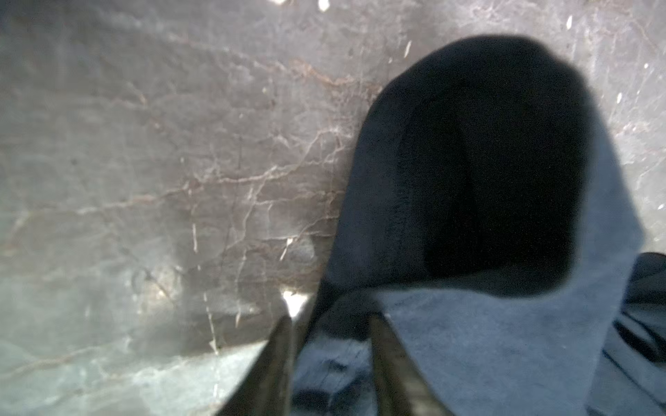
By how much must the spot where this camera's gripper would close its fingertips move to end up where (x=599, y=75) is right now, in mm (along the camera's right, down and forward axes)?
(151, -118, 37)

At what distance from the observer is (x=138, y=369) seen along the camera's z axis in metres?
0.080

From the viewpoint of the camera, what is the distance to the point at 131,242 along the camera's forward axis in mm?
70

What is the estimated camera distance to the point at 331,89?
0.080 m

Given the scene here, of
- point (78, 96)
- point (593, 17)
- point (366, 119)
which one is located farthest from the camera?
point (593, 17)

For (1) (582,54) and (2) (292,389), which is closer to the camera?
(2) (292,389)

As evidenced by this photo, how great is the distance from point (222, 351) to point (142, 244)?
0.048 meters

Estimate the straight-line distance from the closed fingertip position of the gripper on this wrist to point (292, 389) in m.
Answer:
0.031

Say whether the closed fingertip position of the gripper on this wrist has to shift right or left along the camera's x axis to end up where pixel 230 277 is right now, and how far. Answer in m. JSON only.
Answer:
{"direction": "left", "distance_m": 0.036}

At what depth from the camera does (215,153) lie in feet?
0.237

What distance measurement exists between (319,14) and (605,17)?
15.8 cm

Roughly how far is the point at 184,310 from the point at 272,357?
36 millimetres

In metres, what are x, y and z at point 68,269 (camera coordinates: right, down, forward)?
(-0.075, 0.018, 0.066)

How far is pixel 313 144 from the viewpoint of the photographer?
3.24 inches

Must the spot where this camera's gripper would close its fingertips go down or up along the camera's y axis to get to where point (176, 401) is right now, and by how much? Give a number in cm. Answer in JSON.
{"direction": "down", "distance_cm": 1.9}

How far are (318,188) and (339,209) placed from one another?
12 mm

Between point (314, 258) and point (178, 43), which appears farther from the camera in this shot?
point (314, 258)

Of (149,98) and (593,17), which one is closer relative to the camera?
(149,98)

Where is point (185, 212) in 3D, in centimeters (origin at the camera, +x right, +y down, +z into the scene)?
(-4.6, 0.3, 7.3)

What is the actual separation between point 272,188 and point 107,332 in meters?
0.066

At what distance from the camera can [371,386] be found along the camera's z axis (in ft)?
0.352

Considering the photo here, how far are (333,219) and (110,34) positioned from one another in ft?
0.261

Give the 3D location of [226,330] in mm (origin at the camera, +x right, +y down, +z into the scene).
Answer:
(-40, 45, 88)

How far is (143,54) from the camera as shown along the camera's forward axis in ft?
0.199

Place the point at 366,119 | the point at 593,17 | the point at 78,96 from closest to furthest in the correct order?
the point at 78,96 < the point at 366,119 < the point at 593,17

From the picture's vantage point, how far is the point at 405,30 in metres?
0.084

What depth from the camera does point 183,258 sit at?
7.6cm
